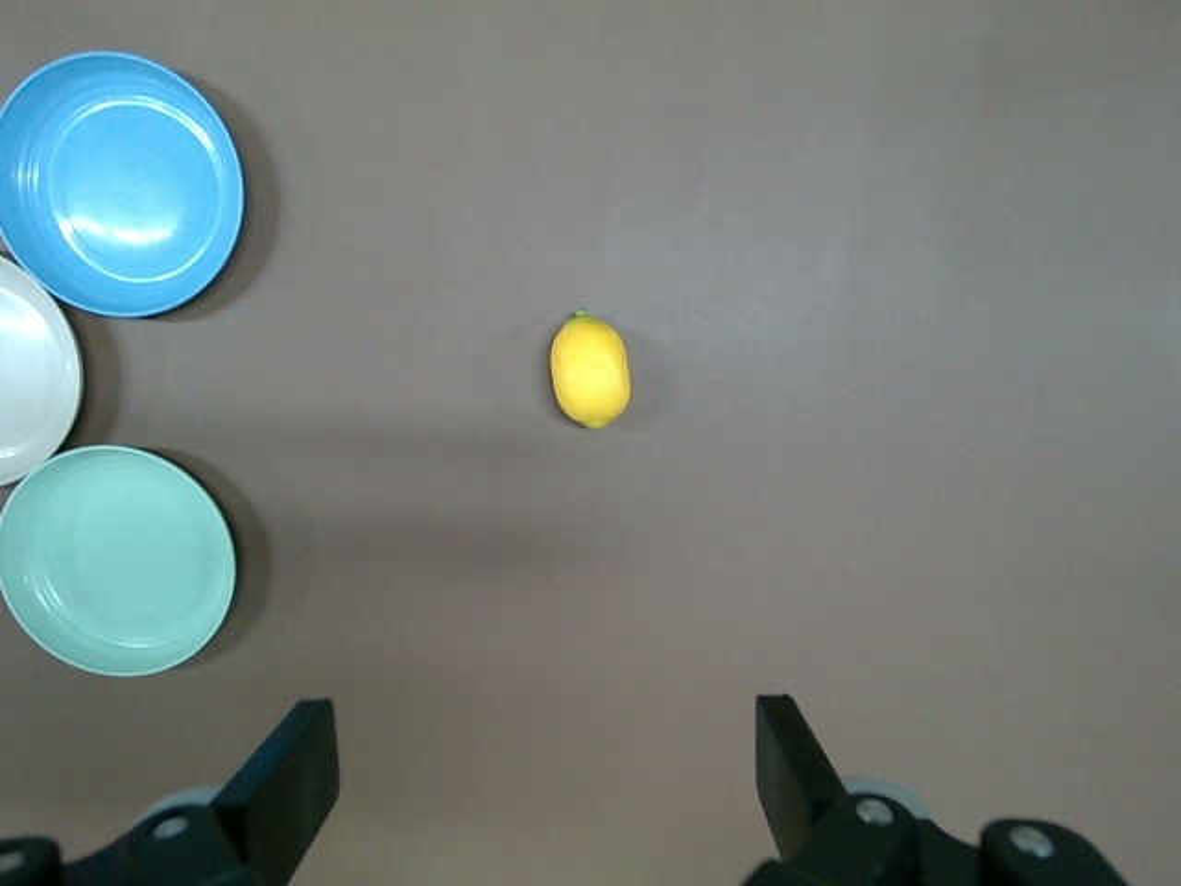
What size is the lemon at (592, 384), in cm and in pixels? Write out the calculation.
Physical size ≈ 9.3 cm
Edges: (580, 310), (599, 427)
Size in pixels = √((599 − 580)² + (427 − 310)²) = 119 px
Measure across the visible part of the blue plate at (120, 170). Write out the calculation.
Physical size ≈ 19.9 cm
Edges: (121, 54), (121, 316)
Size in pixels = 316 − 54 = 262 px
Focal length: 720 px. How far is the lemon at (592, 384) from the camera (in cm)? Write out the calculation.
Depth = focal length × physical size ÷ size in pixels = 720 × 9.3 ÷ 119 = 56.3 cm
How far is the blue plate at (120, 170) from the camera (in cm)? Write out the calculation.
Depth = focal length × physical size ÷ size in pixels = 720 × 19.9 ÷ 262 = 54.7 cm
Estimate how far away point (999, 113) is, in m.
0.56
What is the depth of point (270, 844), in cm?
11.8
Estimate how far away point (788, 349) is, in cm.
59.1
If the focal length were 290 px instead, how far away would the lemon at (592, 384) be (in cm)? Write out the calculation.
Depth = focal length × physical size ÷ size in pixels = 290 × 9.3 ÷ 119 = 22.7 cm
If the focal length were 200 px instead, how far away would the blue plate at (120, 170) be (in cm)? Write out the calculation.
Depth = focal length × physical size ÷ size in pixels = 200 × 19.9 ÷ 262 = 15.2 cm
